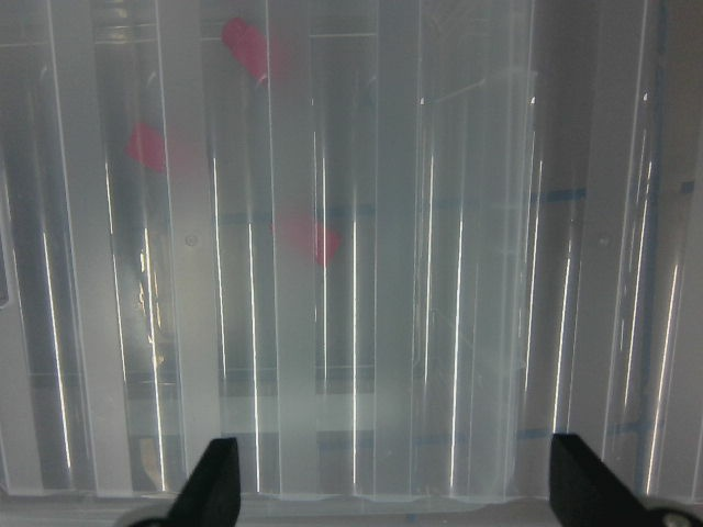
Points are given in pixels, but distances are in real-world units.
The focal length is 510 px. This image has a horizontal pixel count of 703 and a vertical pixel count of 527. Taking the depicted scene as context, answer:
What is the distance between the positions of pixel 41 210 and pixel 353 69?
0.20m

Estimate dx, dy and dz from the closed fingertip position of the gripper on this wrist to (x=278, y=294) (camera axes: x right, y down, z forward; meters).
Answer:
(-0.058, -0.039, 0.143)

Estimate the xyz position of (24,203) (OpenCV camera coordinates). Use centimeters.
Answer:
(-19.2, -3.3, 29.1)

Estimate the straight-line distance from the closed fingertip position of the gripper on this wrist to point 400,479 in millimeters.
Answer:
185

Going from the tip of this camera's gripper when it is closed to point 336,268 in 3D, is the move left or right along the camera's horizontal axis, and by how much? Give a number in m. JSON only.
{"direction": "left", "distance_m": 0.024}

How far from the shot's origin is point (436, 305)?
1.008 ft

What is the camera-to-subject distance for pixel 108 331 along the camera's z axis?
1.003 feet

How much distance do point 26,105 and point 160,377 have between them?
0.17 metres

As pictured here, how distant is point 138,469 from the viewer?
1.055ft

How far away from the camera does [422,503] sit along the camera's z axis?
1.077 ft

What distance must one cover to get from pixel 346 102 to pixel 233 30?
72mm

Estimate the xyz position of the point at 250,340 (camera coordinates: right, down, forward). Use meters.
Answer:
(-0.065, 0.049, 0.308)

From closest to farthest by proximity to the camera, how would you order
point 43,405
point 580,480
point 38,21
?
point 580,480, point 38,21, point 43,405

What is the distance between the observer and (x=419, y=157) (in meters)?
0.29

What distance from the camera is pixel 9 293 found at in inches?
11.82

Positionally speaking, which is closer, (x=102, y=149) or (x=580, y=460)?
(x=580, y=460)

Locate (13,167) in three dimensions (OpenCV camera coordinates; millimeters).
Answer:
(-196, -53, 287)

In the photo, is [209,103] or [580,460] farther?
[209,103]

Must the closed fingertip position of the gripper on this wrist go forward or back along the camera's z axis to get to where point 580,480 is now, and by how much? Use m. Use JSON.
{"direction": "back", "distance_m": 0.035}

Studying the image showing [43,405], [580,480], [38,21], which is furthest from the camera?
[43,405]

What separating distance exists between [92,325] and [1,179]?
9.7 cm

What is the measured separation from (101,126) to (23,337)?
137 millimetres

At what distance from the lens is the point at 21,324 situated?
304mm

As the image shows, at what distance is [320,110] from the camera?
0.28 metres

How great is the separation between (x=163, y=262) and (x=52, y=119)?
99 mm

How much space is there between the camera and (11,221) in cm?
29.3

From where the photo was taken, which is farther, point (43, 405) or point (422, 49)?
point (43, 405)
